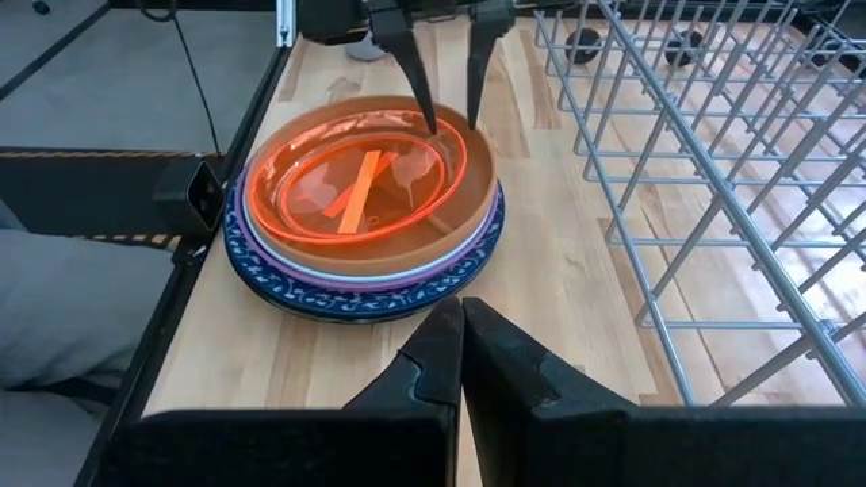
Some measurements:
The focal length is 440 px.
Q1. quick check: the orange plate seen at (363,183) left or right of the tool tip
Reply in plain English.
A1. I'm going with left.

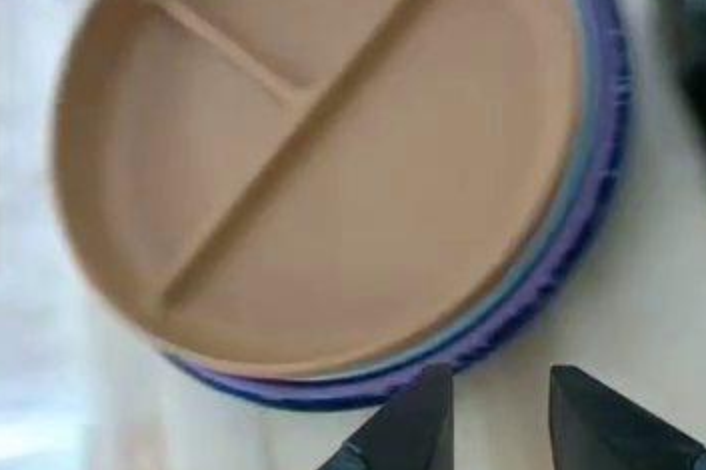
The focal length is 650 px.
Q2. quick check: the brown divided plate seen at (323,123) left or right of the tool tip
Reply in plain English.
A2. I'm going with left.

